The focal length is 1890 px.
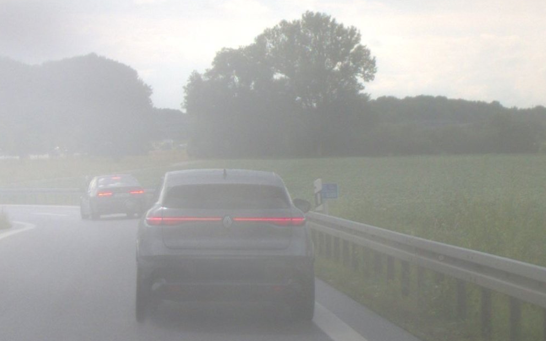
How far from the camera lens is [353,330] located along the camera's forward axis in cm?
1752

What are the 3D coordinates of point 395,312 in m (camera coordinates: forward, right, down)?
(19.94, 1.28, 1.48)

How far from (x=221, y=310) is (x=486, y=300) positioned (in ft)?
11.0

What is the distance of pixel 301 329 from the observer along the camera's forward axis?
1733cm

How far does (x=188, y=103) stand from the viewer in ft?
56.9

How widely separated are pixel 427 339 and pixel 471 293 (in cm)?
209

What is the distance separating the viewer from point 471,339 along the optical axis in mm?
17223

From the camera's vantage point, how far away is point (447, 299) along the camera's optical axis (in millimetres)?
19791

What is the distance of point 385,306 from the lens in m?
21.1

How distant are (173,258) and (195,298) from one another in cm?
43

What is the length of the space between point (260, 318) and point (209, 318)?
0.47 metres

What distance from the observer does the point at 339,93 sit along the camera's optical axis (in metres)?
40.0

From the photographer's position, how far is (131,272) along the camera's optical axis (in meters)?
17.2

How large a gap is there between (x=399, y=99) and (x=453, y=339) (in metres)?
22.9

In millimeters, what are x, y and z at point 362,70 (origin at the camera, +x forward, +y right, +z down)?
(39876, 1875, -2092)

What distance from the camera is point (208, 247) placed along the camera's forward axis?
17.3 m

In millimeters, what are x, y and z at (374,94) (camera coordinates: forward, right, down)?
(40055, 2146, -1594)

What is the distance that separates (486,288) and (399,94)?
20786 mm
